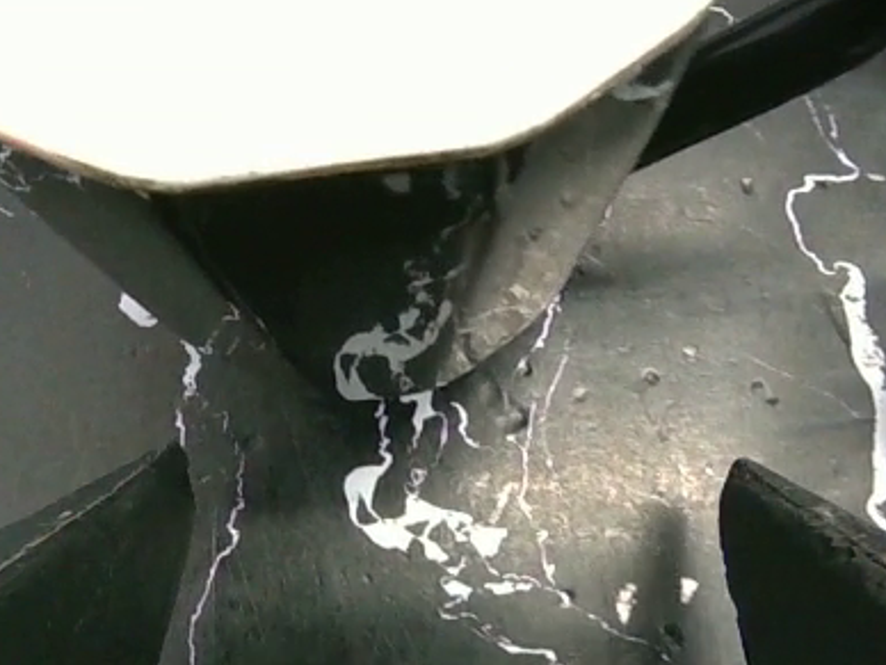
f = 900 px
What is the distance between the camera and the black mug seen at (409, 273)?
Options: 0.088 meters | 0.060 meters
0.088 meters
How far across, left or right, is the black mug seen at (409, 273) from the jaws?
left by 0.003 meters
